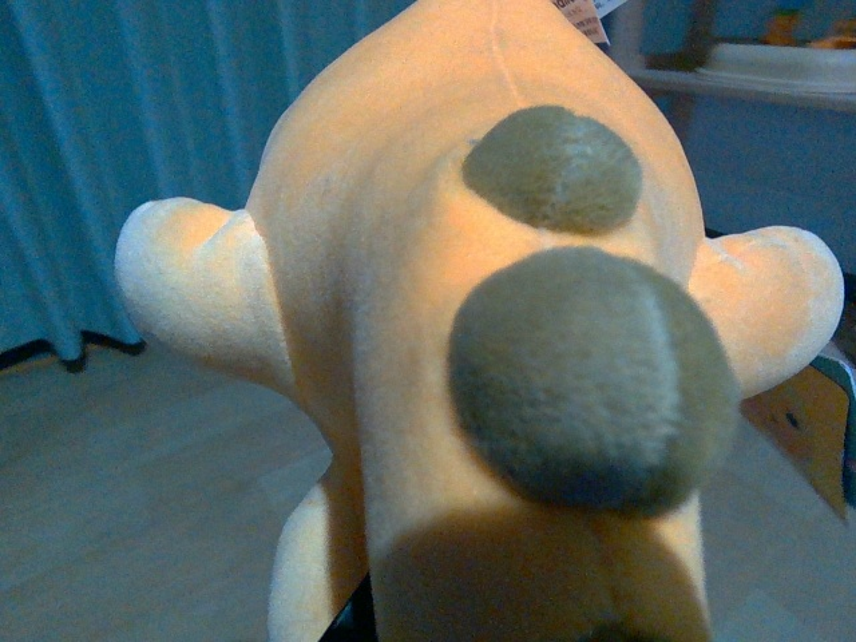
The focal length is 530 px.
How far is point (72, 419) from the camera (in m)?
0.922
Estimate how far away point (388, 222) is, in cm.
7.4
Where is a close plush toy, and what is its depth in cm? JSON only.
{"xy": [468, 266], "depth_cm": 6.1}
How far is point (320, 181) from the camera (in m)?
0.105
